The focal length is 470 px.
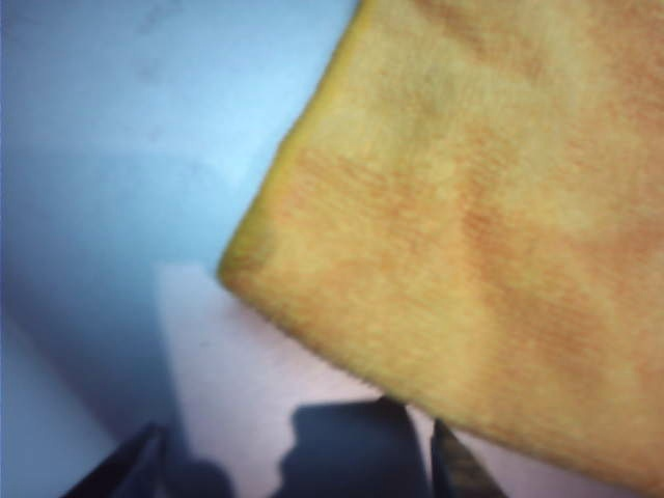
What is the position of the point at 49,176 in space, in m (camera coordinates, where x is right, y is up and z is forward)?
(-0.070, 0.018, 0.114)

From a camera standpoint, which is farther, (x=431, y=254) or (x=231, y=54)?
(x=231, y=54)

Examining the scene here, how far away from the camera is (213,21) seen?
0.129 metres

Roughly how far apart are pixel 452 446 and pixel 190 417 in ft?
0.203

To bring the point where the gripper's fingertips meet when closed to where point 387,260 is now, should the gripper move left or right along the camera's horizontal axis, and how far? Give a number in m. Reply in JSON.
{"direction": "right", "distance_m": 0.019}

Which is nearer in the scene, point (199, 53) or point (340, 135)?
point (340, 135)

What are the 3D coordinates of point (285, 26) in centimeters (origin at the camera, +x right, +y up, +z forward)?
(-1.5, 6.3, 13.3)

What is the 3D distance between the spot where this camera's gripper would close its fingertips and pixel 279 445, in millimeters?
23

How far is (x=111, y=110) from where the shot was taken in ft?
0.393

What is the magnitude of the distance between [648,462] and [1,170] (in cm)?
16.0

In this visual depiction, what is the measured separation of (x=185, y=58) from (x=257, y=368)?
83 millimetres

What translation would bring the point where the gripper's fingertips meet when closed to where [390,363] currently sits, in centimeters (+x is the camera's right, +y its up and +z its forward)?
(2.0, 1.4, 0.4)

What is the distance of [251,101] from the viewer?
0.127m

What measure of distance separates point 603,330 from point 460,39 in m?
0.076

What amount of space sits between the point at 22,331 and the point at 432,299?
0.097 metres

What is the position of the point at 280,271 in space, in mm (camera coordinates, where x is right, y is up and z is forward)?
(-12, -4, 96)

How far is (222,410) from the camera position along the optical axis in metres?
0.114

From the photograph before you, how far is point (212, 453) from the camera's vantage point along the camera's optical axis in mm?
112

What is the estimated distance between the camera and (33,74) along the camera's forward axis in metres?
0.117

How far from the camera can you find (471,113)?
0.361 ft

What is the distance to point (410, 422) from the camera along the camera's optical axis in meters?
0.122

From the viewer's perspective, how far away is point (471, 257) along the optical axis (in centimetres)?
10.4

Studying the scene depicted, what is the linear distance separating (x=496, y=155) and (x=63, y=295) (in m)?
0.107
